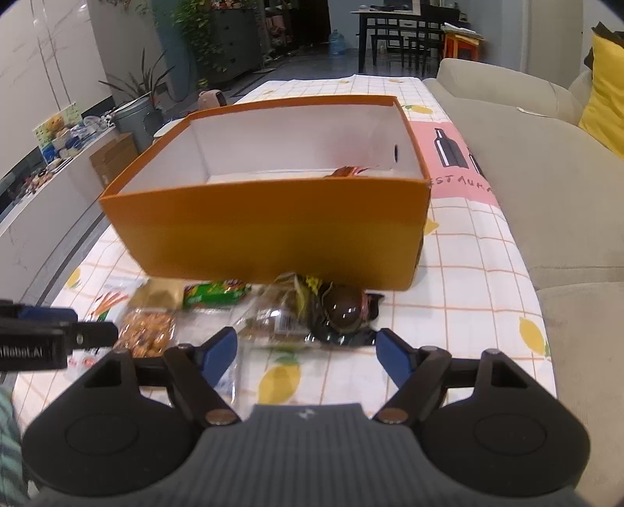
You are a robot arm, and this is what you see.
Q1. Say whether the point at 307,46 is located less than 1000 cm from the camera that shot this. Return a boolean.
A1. true

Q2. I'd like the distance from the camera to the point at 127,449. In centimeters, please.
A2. 4.0

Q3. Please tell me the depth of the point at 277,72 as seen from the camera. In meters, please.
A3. 3.076

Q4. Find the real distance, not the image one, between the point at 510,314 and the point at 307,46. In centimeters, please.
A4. 591.0

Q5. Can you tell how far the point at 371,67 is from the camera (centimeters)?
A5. 294.0

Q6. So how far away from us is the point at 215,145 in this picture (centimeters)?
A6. 40.0

